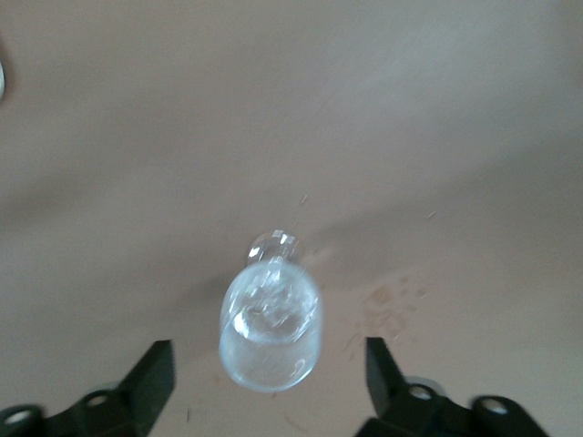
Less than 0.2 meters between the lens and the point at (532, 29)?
No
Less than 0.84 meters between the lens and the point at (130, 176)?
Yes
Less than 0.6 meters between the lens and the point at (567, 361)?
Yes
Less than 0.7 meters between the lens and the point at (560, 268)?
Yes
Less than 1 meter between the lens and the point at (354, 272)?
Yes
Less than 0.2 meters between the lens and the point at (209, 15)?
No
